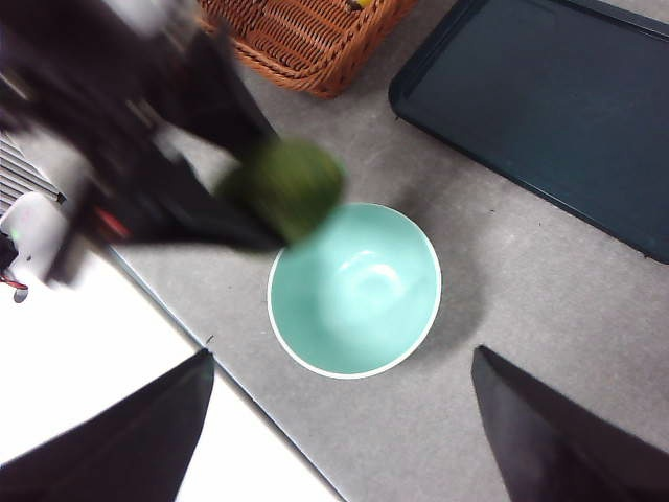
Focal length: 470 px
* **the surface at 162,483 camera distance:** 9.5 cm
* **estimated 3D distance, the surface at 162,483 to the surface at 349,417:** 26.0 cm
* **the surface at 510,415 depth from viewpoint:** 9.9 cm
* **the surface at 428,107 camera range:** 40.3 cm
* **proximity winner the surface at 10,218 vs the surface at 367,238:** the surface at 367,238
* **the surface at 349,417 vs the surface at 79,313 closest:** the surface at 349,417
* **dist the surface at 367,238 to the surface at 10,218:** 41.5 cm
